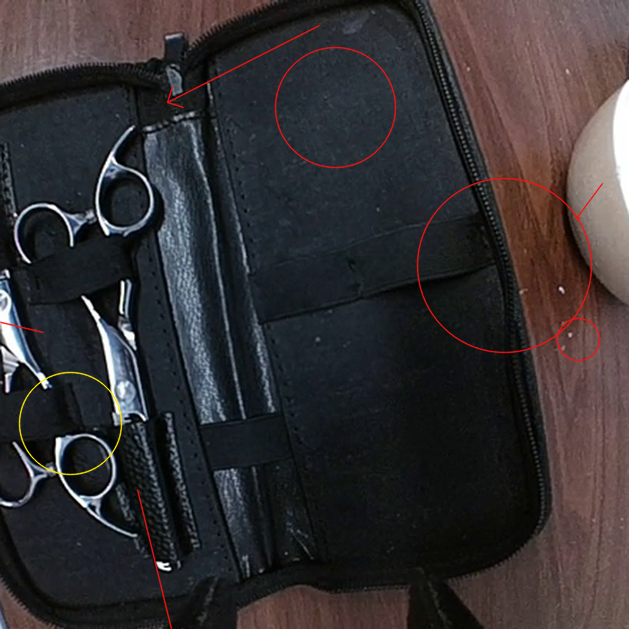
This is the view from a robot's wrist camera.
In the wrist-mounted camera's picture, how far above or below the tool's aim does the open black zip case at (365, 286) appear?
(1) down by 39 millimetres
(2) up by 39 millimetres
2

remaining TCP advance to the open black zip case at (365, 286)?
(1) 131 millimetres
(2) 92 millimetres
2

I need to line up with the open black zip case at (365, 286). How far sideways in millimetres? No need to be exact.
Right by 15 millimetres

